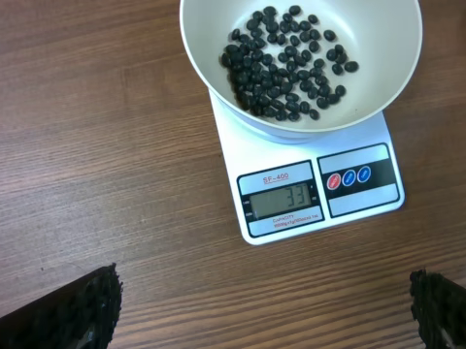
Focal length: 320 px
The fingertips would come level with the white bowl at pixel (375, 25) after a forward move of 8.5 in.
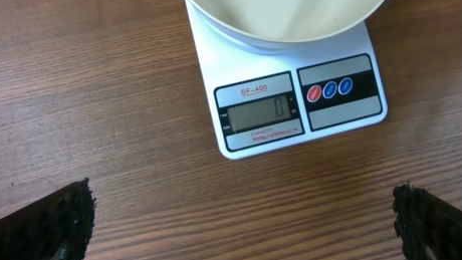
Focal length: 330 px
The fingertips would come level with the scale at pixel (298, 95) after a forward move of 7.0 in.
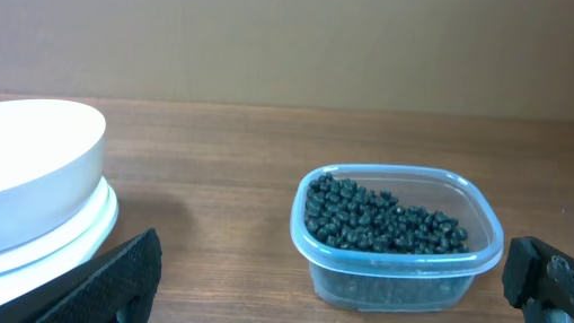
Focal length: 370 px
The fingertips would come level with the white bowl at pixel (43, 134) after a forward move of 9.6 in.
